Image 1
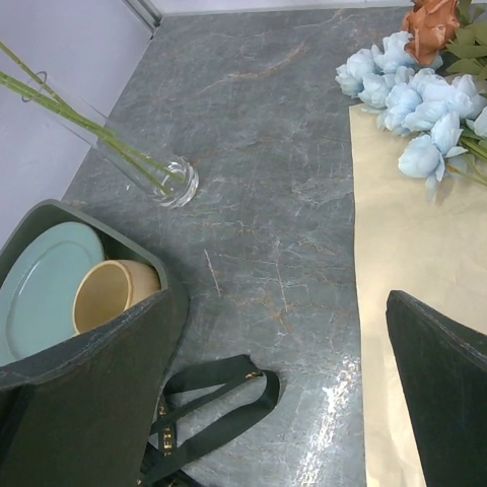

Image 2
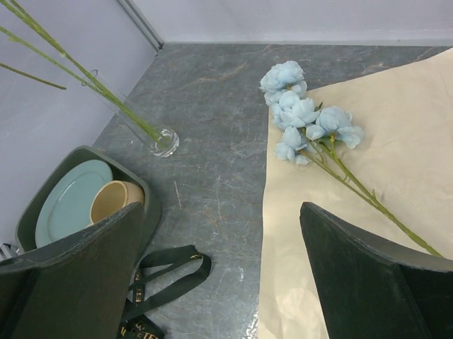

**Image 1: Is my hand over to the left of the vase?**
No

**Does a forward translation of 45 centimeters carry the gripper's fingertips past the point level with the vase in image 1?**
Yes

